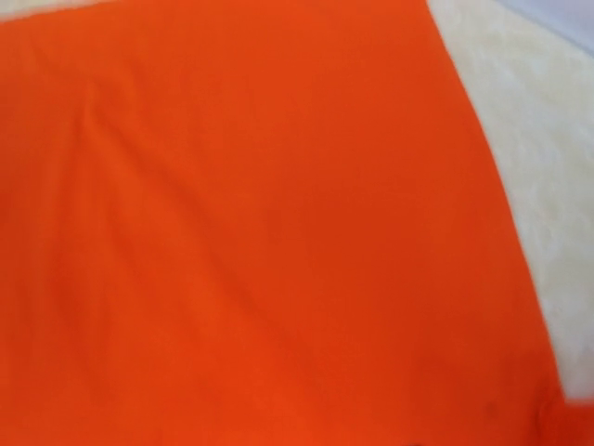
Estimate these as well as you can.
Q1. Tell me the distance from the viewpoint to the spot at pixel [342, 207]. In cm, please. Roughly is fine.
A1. 28 cm.

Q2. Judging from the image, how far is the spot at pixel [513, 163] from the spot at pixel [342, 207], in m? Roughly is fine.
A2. 0.12 m.

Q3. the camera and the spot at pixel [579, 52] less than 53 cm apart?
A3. Yes.

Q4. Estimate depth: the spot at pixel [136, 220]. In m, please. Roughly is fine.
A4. 0.28 m.

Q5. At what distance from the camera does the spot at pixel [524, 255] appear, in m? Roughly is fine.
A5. 0.26 m.

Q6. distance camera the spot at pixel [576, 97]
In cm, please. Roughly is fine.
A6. 32 cm.

